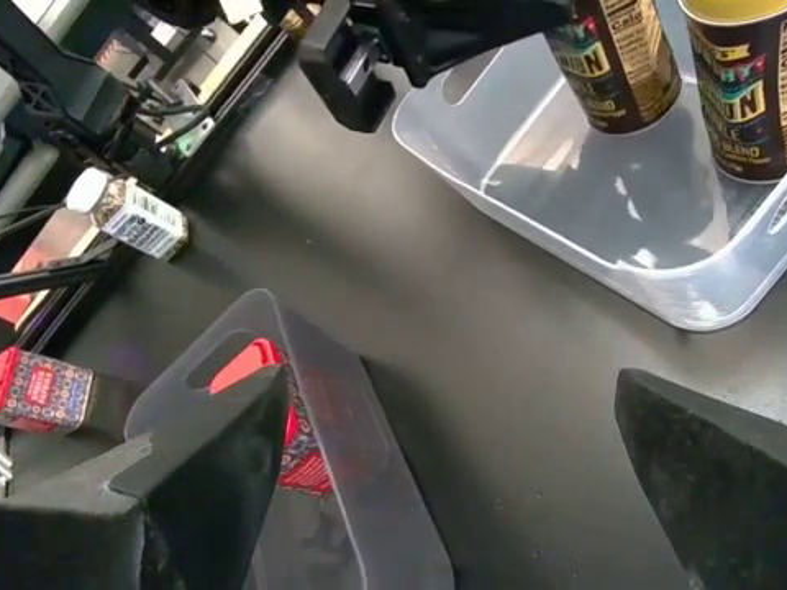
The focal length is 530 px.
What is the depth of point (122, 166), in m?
0.58
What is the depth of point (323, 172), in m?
0.48
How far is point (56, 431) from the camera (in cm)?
56.0
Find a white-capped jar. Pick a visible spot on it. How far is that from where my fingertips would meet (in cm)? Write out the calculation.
Where the fingertips would meet: at (454, 388), depth ≈ 10.9 cm
White-capped jar: at (130, 213), depth ≈ 52.3 cm
Forward = object depth − fingertip depth = 52.3 − 10.9 = 41.4 cm
Right of the fingertips ≈ -28.0 cm
Down from the fingertips ≈ -10.1 cm
Straight-line distance = √(forward² + right² + down²) = √(41.4² + (-28.0)² + (-10.1)²) = 51.0 cm
